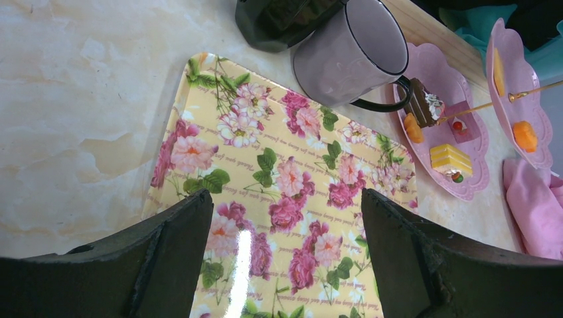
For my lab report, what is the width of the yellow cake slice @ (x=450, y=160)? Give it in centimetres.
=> About 4.2 cm
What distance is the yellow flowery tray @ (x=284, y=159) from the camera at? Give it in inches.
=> About 10.7 in
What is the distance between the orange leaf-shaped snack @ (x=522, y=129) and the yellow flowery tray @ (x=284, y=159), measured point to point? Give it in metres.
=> About 0.288 m
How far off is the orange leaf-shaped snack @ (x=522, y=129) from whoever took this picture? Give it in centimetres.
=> About 33.3 cm
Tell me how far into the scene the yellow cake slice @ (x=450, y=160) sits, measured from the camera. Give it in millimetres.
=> About 396 mm
